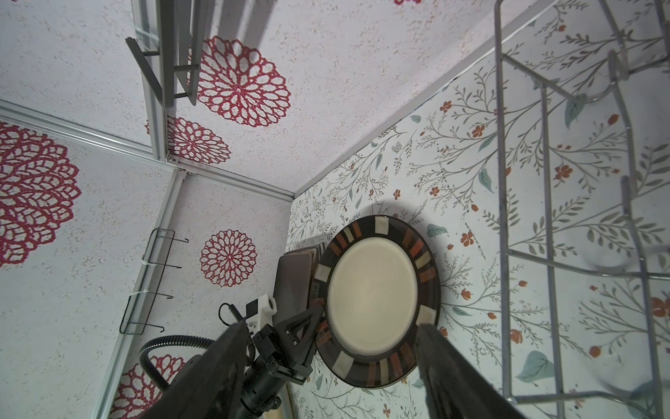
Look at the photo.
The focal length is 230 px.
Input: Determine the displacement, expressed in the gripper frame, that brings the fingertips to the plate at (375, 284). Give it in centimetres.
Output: 7.1 cm right; 18.8 cm down; 21.8 cm forward
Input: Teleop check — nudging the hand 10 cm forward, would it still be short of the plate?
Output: yes
